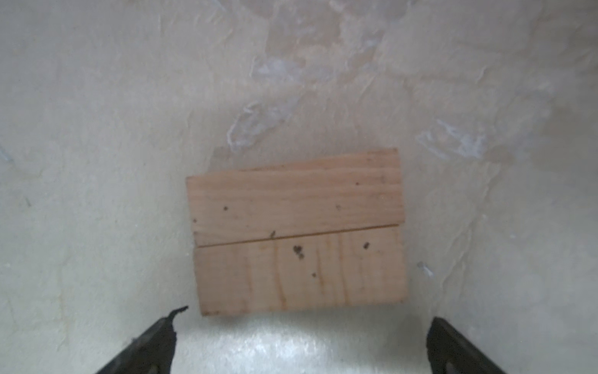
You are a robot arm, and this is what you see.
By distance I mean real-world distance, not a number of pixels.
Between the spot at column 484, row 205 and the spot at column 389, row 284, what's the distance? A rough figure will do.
approx. 5 centimeters
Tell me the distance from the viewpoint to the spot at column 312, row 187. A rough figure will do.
approx. 9 centimeters
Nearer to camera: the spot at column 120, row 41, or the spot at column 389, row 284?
the spot at column 389, row 284
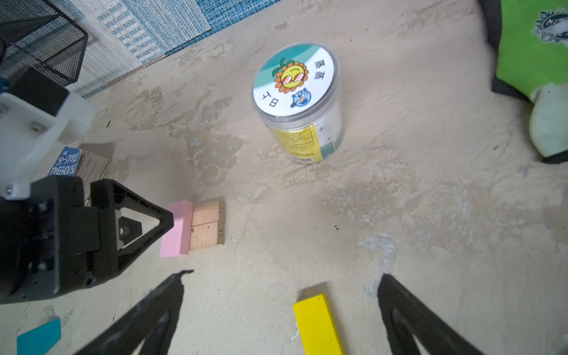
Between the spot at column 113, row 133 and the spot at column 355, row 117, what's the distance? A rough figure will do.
approx. 46 centimeters
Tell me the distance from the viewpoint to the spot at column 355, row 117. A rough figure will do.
approx. 24 centimeters
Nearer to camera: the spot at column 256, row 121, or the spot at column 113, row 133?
the spot at column 256, row 121
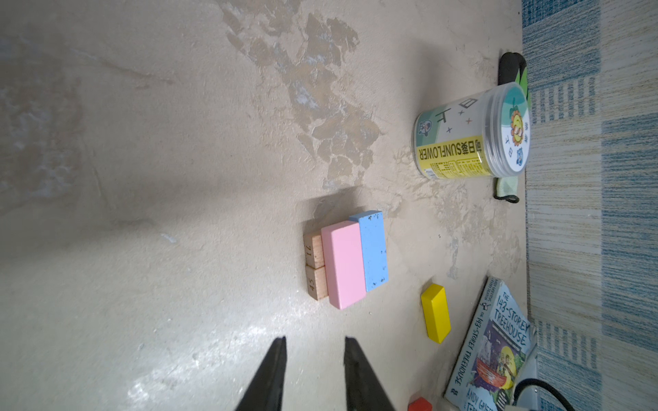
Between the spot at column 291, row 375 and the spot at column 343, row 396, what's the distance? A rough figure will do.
approx. 7 centimeters
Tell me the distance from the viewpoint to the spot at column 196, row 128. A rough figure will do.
approx. 15 centimeters
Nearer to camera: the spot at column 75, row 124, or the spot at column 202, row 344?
the spot at column 75, row 124
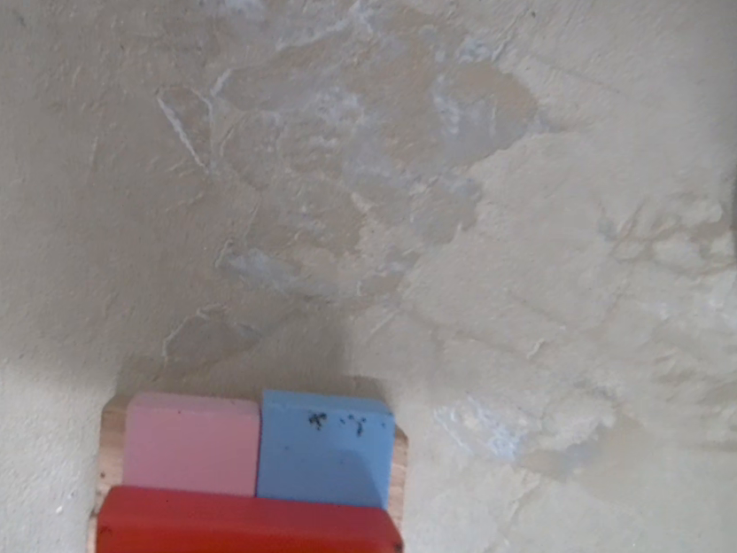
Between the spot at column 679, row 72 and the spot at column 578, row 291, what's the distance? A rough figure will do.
approx. 6 centimeters
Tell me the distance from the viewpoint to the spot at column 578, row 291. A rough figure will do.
approx. 17 centimeters
